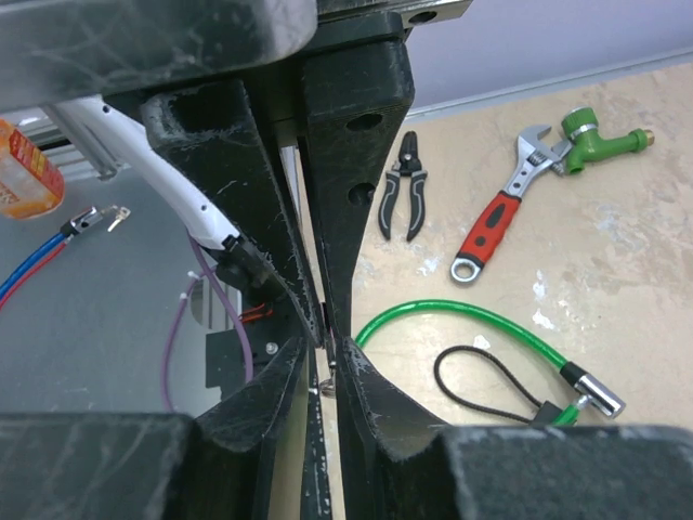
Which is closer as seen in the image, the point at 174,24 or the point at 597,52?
the point at 174,24

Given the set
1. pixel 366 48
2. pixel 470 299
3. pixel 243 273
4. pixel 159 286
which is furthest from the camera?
pixel 159 286

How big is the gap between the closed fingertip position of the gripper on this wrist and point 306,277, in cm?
2.4

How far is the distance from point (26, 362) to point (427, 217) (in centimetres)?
54.2

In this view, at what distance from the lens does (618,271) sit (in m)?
0.524

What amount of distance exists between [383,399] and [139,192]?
693 mm

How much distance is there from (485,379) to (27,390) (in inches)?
21.29

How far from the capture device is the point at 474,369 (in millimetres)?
494

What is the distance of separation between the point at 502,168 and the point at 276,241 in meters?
0.539

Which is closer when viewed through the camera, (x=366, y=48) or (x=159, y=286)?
(x=366, y=48)

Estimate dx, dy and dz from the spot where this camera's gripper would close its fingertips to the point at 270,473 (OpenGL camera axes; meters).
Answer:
(-0.002, -0.001, 0.085)

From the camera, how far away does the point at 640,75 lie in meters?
0.659

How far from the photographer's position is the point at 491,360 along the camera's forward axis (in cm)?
49.6

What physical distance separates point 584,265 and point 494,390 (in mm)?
178

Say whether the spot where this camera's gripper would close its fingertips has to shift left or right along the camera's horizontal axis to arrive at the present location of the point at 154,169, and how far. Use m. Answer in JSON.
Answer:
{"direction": "left", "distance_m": 0.153}

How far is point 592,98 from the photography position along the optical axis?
25.63 inches

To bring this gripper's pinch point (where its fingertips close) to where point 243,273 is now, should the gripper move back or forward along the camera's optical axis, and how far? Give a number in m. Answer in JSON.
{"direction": "forward", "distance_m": 0.325}

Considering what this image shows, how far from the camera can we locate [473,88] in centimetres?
72.9

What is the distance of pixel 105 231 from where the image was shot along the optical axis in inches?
26.06

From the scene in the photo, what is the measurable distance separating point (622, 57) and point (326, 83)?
0.795 meters

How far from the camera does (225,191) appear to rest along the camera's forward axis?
11.5cm

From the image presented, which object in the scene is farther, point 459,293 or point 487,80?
point 487,80

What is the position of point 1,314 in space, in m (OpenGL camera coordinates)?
(-0.475, -0.075, -0.619)

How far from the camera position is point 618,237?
543 millimetres

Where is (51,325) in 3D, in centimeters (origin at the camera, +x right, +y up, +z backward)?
(-38.9, -8.6, -59.7)

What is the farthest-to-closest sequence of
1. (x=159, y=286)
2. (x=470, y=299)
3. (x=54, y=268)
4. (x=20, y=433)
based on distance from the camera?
(x=54, y=268) > (x=159, y=286) > (x=470, y=299) > (x=20, y=433)

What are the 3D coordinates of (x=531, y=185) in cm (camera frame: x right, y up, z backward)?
(22.9, 9.2, -59.6)
